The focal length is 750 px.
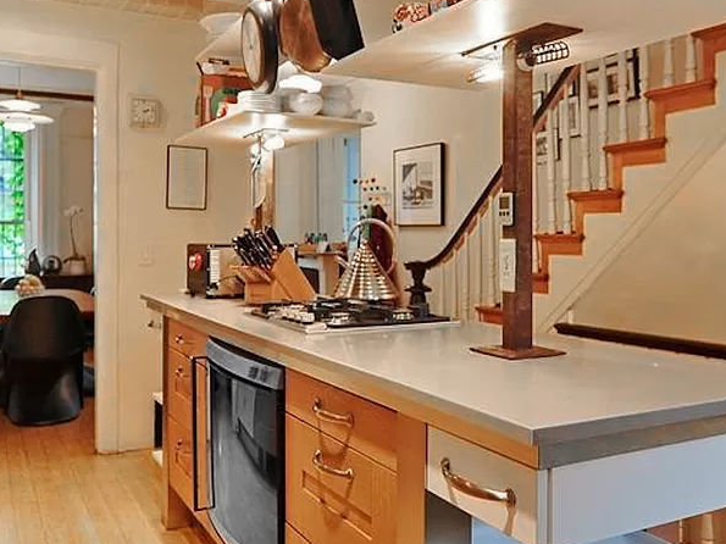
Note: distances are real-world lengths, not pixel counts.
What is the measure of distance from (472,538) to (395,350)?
0.49m

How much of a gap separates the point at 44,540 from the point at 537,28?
113 inches

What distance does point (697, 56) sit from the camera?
2945mm

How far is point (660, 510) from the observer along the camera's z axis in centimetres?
126

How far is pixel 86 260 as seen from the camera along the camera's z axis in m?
8.65

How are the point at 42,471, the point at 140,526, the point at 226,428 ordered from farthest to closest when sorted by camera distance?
the point at 42,471 → the point at 140,526 → the point at 226,428

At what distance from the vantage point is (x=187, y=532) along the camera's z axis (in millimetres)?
3338

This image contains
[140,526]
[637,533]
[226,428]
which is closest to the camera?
[637,533]

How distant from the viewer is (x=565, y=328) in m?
2.76

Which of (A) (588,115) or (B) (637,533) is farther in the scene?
(A) (588,115)

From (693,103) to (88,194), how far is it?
7.81m

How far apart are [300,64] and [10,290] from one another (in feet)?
19.9

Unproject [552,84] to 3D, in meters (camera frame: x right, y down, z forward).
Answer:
(0.99, -0.98, 3.82)

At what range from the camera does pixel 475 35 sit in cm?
175

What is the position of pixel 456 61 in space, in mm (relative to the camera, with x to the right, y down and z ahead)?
(256, -570, 1993)

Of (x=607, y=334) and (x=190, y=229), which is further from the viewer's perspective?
(x=190, y=229)

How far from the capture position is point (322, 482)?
1.83m

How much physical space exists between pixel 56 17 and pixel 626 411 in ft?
14.0

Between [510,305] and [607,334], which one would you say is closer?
[510,305]

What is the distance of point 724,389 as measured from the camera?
4.42 ft

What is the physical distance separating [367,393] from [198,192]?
138 inches

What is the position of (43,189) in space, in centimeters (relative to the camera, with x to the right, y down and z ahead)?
(-367, -97, 890)

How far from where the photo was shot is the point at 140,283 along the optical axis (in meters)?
4.67
